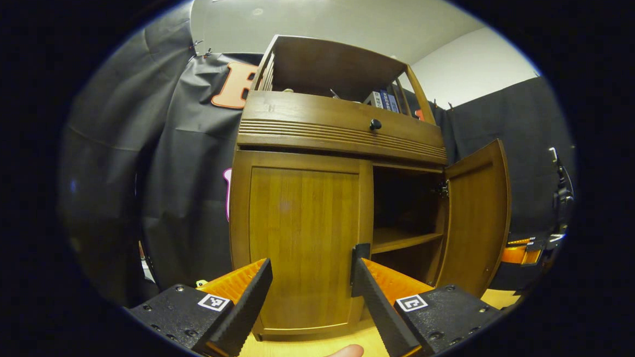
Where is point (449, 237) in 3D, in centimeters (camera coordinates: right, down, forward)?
(39.0, 19.5, 37.8)

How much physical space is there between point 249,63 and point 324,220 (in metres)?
0.968

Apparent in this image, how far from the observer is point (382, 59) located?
1.815 feet

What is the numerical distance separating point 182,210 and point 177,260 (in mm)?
235

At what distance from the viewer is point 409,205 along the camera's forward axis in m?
0.576

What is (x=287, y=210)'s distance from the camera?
0.985ft

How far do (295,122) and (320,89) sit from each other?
631 mm

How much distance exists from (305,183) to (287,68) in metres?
0.684

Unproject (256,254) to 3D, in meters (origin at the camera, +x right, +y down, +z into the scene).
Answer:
(-0.110, 0.154, 0.271)

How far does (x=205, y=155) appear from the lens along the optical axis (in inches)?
23.10

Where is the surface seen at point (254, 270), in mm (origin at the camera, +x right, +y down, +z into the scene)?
(-53, 88, 121)

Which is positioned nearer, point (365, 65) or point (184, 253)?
point (184, 253)

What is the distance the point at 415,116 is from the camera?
953 mm

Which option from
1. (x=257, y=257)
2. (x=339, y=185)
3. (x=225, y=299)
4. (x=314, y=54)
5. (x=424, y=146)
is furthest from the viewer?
(x=314, y=54)

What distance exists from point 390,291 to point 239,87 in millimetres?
948

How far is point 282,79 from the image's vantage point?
2.366 ft

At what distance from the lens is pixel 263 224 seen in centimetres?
28.5

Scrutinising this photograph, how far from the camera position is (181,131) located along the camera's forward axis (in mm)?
504

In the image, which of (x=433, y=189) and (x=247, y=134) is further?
(x=433, y=189)

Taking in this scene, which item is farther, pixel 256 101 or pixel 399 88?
pixel 399 88

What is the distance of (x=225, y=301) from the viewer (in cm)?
6.2

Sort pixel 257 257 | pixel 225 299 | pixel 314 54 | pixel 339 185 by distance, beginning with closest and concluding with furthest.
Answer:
pixel 225 299
pixel 257 257
pixel 339 185
pixel 314 54

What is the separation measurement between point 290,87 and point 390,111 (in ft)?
2.010
